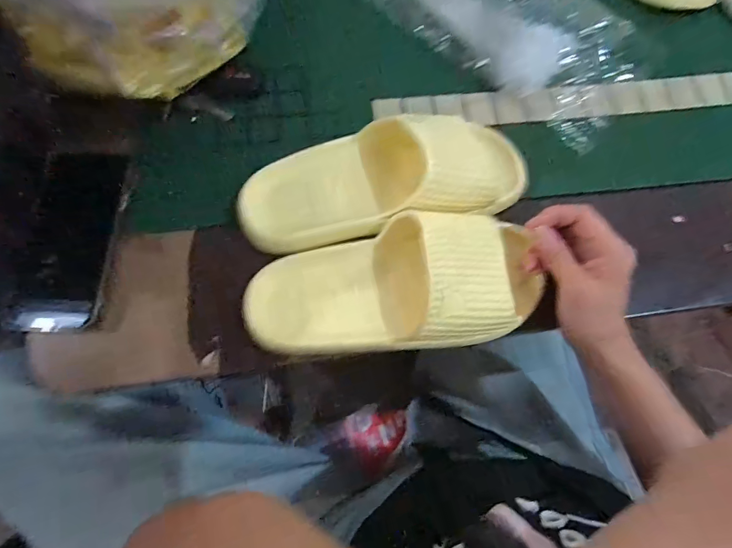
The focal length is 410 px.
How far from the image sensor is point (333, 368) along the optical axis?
2.465ft

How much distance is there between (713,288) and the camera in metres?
0.362

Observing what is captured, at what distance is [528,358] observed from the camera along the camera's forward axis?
421mm

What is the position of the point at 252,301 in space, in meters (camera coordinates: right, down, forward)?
(-0.088, 0.021, 0.319)

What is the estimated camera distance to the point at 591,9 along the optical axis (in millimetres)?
399

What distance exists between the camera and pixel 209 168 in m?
0.377

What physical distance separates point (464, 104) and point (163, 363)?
0.365m

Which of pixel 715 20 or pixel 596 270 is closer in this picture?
pixel 596 270

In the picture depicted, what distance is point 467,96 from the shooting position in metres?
0.409

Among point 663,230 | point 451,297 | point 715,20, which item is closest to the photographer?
point 451,297

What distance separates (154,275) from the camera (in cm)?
34.9

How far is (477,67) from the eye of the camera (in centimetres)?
40.6

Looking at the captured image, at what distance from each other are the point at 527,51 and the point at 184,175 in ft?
1.172

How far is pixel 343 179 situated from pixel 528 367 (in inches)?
10.57

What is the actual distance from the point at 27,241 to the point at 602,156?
1.701 feet

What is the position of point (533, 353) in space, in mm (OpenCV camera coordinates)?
(177, 84, 425)

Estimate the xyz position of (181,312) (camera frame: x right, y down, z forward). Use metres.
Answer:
(-0.154, 0.032, 0.346)

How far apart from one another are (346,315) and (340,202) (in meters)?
0.100

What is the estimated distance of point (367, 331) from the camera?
0.321m

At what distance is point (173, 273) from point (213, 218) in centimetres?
5.9

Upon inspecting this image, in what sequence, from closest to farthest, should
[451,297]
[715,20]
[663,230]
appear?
[451,297]
[663,230]
[715,20]

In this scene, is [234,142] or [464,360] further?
[464,360]
